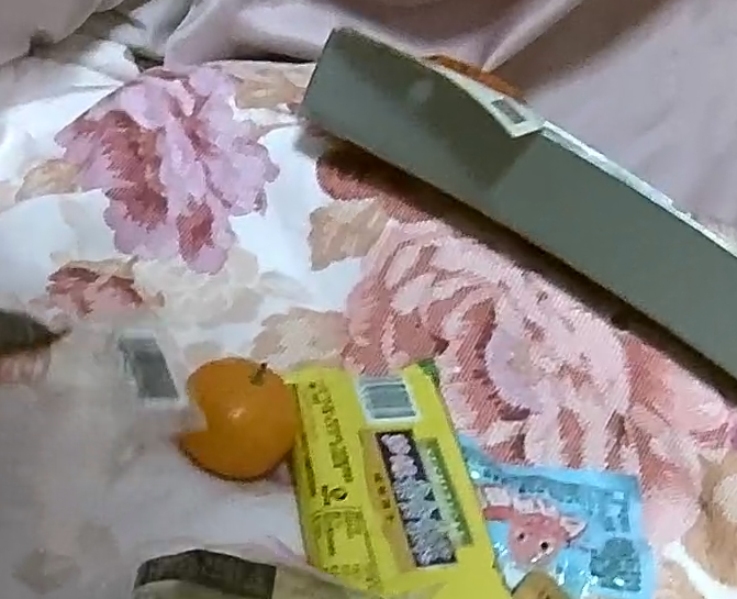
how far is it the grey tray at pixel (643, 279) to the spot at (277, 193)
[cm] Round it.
14 cm
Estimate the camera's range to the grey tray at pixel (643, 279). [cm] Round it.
27 cm
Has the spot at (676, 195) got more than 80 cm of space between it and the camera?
no
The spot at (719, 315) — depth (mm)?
259 mm
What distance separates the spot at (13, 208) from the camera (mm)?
282 mm
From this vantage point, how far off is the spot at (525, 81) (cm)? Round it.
55 cm
